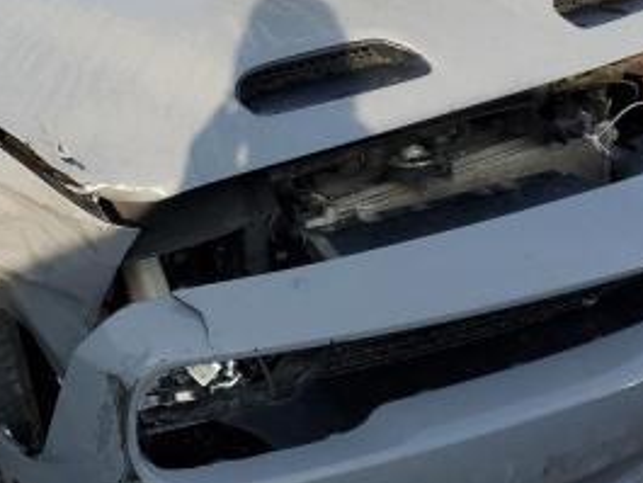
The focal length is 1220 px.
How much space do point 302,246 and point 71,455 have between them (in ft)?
1.77

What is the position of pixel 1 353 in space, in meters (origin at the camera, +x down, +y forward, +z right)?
(0.20, 2.10, -0.56)

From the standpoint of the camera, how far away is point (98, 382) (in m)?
1.68

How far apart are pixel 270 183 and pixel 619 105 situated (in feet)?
3.35

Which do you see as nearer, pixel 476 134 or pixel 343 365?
pixel 343 365

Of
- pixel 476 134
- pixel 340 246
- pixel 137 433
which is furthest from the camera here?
pixel 476 134

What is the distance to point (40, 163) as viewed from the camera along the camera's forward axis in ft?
6.20

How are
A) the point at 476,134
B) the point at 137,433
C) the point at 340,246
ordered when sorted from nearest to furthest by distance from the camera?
the point at 137,433, the point at 340,246, the point at 476,134

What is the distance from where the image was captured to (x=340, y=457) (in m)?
1.74

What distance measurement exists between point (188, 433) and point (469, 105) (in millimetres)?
718

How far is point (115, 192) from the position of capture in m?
1.79

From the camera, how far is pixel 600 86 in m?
2.59

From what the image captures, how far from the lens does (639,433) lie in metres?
2.04

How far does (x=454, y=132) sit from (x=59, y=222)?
2.83ft

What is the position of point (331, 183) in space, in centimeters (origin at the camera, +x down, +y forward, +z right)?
(-10, 219, 2)

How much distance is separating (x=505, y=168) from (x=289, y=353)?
0.72 meters

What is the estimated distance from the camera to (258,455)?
1.80 meters

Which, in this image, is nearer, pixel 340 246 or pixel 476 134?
pixel 340 246

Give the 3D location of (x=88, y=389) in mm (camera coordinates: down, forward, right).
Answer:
(208, 1699, -327)

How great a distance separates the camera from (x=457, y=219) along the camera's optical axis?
7.04 feet

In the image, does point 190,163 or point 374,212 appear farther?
point 374,212

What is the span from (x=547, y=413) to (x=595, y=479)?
392 millimetres

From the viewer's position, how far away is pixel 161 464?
185 cm
